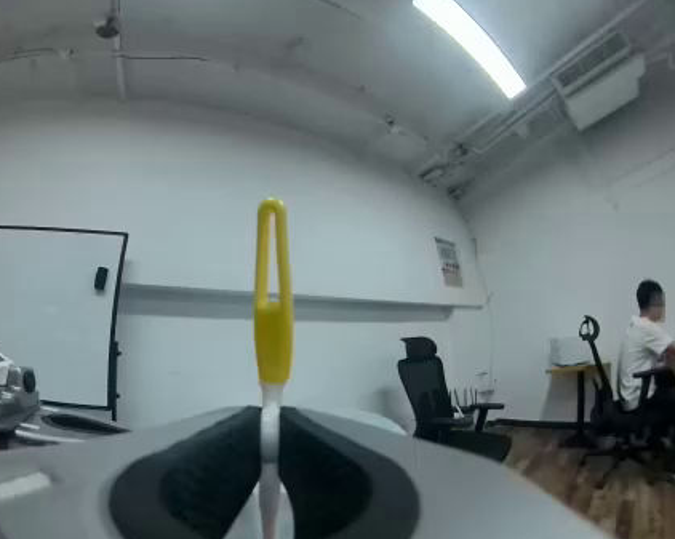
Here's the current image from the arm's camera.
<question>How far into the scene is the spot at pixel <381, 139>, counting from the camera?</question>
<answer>236.1 centimeters.</answer>
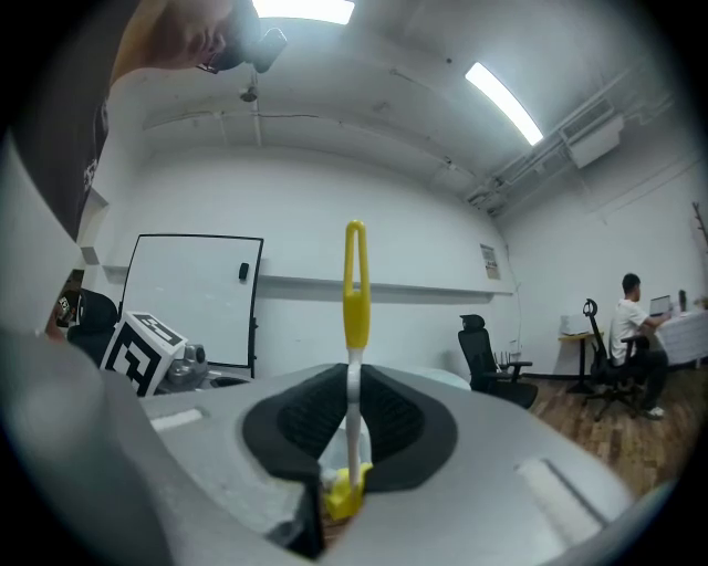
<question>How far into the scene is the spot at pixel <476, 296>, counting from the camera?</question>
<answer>215.9 centimeters.</answer>
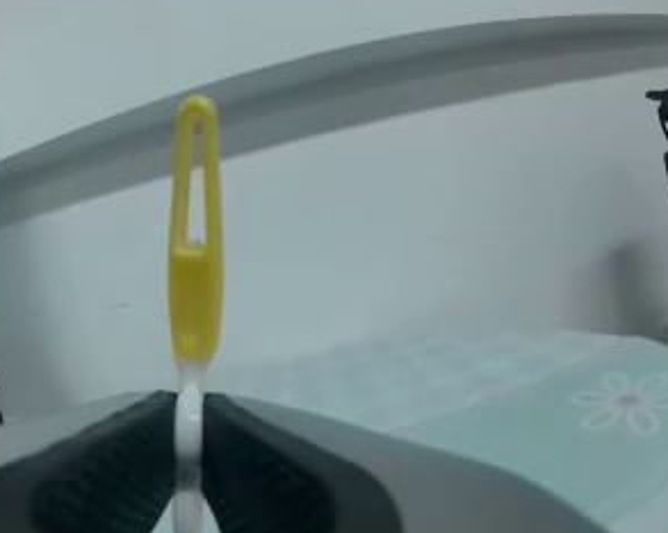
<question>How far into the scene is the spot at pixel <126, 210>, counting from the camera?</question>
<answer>86.9 centimeters.</answer>
